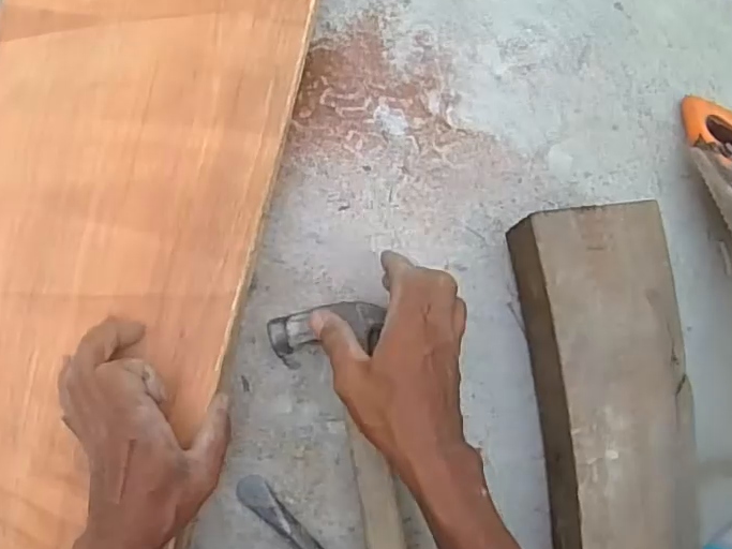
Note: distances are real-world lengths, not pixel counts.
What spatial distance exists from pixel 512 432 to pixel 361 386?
7.19 inches

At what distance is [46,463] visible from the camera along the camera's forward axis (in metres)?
0.454

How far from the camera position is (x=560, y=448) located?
19.56 inches

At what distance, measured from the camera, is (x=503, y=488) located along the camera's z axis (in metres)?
0.551

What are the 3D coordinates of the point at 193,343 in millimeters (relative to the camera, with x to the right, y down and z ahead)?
(-124, 49, 463)

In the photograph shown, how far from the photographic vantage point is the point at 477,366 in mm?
559

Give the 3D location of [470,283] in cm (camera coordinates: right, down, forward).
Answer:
(9.1, 0.6, 56.9)

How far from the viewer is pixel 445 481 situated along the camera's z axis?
395mm

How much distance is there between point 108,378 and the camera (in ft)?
1.325

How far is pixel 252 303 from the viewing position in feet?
1.803

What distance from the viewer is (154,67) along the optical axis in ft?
1.647

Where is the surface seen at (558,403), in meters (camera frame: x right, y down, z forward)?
(0.152, 0.093, 0.492)

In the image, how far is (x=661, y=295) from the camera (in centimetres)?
49.1
